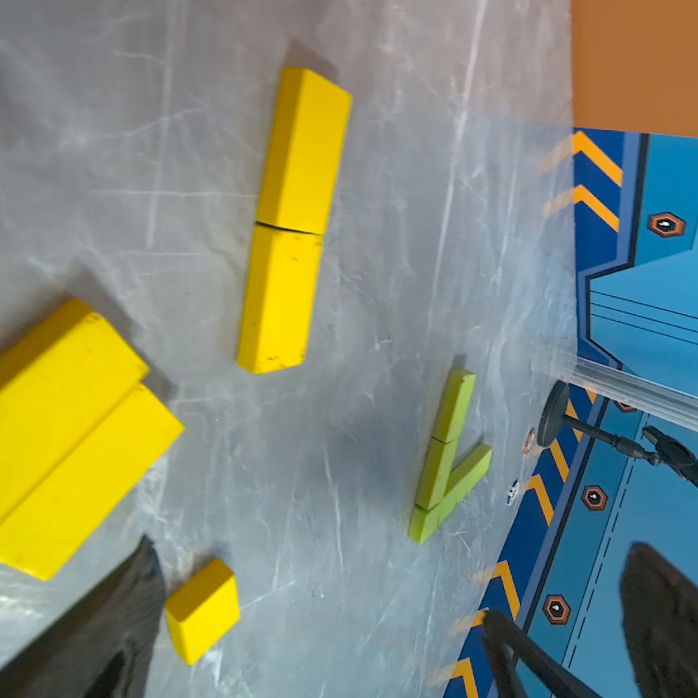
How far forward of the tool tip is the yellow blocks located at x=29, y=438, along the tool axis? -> 43 millimeters
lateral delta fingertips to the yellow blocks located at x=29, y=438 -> 107 millimeters to the left
